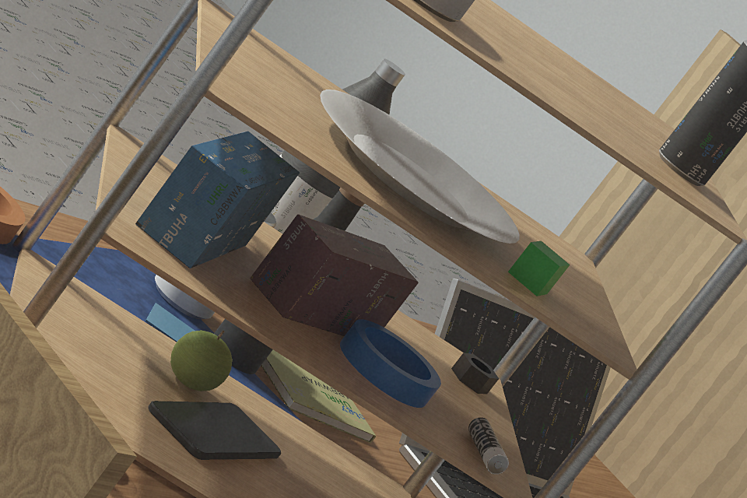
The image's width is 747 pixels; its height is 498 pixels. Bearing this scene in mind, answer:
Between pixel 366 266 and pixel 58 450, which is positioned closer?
pixel 58 450

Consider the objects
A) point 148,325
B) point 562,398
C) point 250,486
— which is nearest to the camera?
point 250,486

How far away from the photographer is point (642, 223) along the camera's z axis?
10.624 ft

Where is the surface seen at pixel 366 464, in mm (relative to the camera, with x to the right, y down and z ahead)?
(-7, 224, 2602)

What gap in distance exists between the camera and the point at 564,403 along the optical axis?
2.908 m

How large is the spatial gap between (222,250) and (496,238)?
254 millimetres

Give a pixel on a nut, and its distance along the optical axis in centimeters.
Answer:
[475, 373], 247.3 centimeters

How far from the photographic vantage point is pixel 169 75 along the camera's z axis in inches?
291.03

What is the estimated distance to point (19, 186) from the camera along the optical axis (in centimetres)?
571.4

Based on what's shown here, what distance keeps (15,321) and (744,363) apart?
1.529m

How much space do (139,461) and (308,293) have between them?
0.709 ft

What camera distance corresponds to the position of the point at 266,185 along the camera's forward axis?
2274 millimetres

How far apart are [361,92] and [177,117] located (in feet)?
2.202

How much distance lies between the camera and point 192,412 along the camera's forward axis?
2.387 m

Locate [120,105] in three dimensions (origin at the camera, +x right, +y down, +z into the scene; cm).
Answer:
(-24.8, -14.0, 245.1)

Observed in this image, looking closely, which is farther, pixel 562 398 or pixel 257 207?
pixel 562 398

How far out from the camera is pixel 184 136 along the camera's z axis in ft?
22.770

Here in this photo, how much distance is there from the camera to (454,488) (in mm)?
2703
